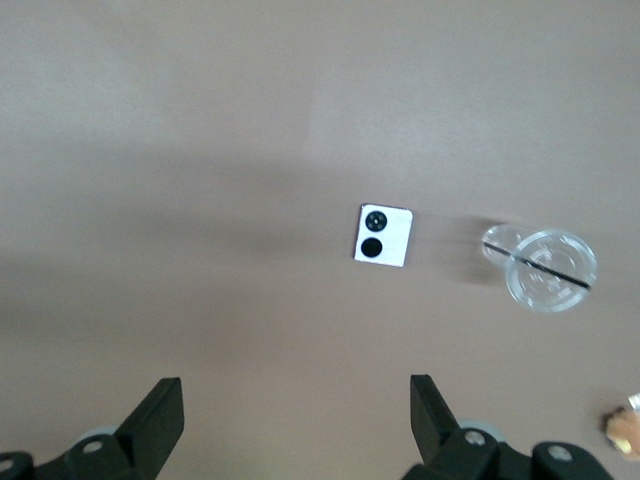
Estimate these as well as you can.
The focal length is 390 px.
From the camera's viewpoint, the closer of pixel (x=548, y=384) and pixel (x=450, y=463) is pixel (x=450, y=463).
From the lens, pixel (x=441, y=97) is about 53.5 centimetres away.
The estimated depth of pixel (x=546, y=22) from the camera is 50.6 centimetres.
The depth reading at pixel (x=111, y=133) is 57.2 centimetres.
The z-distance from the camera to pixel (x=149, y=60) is 54.6 centimetres.
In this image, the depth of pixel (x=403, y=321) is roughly 61.2 centimetres.
